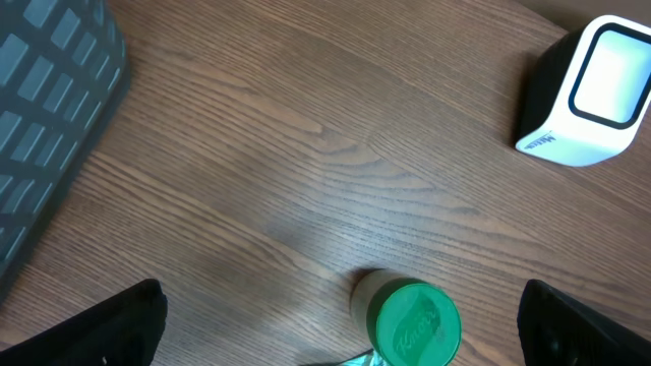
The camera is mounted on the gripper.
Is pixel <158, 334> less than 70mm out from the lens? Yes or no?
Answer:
No.
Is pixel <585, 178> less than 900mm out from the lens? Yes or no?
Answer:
Yes.
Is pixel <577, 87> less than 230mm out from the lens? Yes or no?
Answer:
No.
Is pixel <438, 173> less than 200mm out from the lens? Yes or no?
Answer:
No.
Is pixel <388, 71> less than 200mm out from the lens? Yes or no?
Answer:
No.
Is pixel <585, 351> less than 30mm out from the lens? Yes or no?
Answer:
No.
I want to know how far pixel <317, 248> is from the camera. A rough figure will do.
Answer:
~317mm.
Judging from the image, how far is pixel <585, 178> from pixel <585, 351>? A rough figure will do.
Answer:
~387mm.
